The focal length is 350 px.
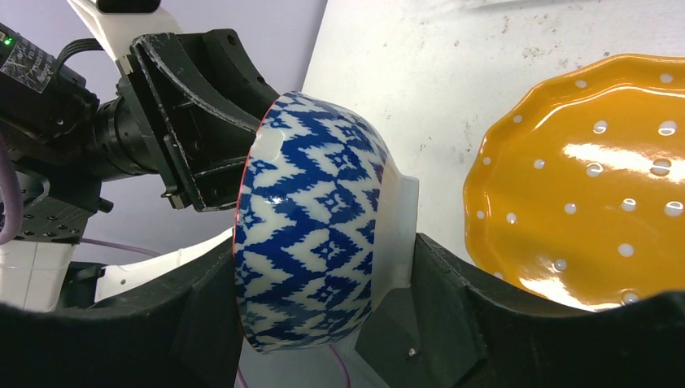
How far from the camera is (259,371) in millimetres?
659

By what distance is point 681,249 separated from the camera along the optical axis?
0.671ft

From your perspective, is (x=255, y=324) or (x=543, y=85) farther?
(x=543, y=85)

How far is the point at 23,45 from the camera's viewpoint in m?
0.200

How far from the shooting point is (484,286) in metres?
0.086

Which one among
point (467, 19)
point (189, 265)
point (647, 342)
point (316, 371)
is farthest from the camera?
point (316, 371)

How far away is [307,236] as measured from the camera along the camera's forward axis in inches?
4.38

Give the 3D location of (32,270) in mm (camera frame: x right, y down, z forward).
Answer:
(-290, 72, 324)

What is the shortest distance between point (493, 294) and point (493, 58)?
0.368 meters

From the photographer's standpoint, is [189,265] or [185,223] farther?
[185,223]

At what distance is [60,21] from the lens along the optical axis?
0.513 meters

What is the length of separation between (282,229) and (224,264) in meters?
0.020

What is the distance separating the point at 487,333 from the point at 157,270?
460mm

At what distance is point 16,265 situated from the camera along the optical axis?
1.026 ft

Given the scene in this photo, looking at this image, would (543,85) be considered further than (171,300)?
Yes

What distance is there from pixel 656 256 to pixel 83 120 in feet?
1.232

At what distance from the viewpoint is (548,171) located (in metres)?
0.270

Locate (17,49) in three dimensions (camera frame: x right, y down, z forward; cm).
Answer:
(-18.4, -8.2, 19.6)

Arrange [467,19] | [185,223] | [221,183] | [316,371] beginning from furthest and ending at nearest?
[185,223], [316,371], [467,19], [221,183]

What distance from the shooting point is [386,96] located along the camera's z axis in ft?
1.672

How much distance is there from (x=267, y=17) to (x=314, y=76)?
0.459 feet

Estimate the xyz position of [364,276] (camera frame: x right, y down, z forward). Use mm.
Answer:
(8, 28, 121)
